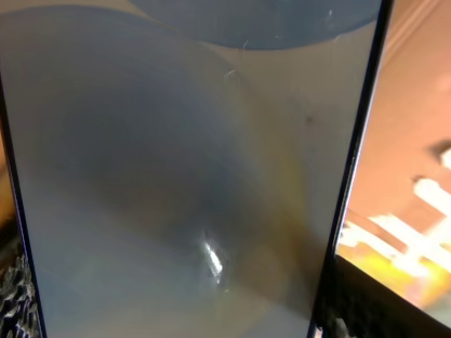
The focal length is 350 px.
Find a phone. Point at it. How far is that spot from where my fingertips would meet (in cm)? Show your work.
Where the fingertips would meet: at (177, 268), depth ≈ 9.5 cm
Phone: at (180, 143), depth ≈ 7.3 cm
Ahead = object depth - fingertip depth = 7.3 - 9.5 = -2.2 cm
Right of the fingertips ≈ 0.1 cm
Down from the fingertips ≈ -3.4 cm
Total distance = √(ahead² + right² + down²) = √((-2.2)² + 0.1² + (-3.4)²) = 4.1 cm
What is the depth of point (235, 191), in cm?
7.6
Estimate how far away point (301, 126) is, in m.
0.070
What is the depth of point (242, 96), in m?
0.069
